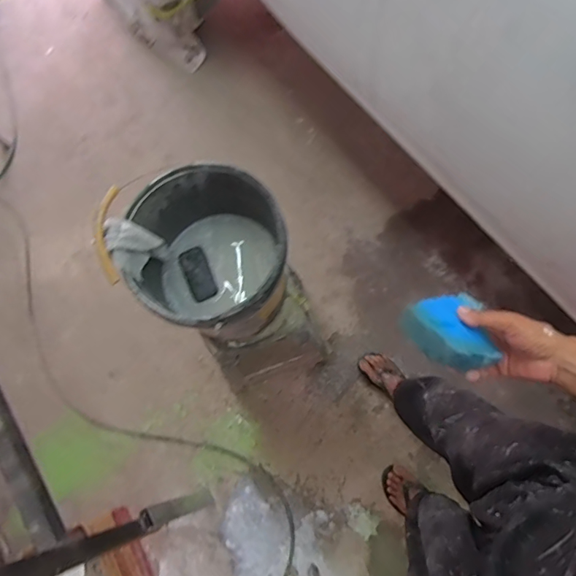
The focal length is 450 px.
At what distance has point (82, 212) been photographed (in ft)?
5.748

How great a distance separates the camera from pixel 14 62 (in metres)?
1.864

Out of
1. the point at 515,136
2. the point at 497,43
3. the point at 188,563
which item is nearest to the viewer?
the point at 497,43

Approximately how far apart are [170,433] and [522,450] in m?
1.119

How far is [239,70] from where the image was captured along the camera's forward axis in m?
1.779

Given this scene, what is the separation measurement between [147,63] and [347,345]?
1410 mm

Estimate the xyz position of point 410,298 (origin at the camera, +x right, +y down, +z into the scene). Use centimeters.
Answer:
(41.6, 3.5, 150.6)

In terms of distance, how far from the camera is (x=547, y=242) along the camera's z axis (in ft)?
2.689

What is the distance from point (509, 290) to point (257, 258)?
3.363 feet

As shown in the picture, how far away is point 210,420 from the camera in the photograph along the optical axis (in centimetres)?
144.3

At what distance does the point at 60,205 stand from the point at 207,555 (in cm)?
136.0

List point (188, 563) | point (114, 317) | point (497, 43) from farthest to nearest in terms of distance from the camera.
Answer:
point (114, 317) → point (188, 563) → point (497, 43)

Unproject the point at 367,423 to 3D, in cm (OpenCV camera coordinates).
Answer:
(25.5, 43.5, 141.6)

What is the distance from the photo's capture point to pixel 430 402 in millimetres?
1060

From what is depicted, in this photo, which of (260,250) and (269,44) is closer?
(260,250)

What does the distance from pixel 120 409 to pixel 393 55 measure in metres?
1.282

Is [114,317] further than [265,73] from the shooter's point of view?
No

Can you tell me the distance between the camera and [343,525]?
133.7 centimetres

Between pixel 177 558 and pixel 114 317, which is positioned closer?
pixel 177 558

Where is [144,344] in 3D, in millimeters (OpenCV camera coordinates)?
(-489, 195, 1533)

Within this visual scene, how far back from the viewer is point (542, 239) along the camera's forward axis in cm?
82.8

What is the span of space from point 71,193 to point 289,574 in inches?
61.02

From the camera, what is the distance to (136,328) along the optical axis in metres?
1.562
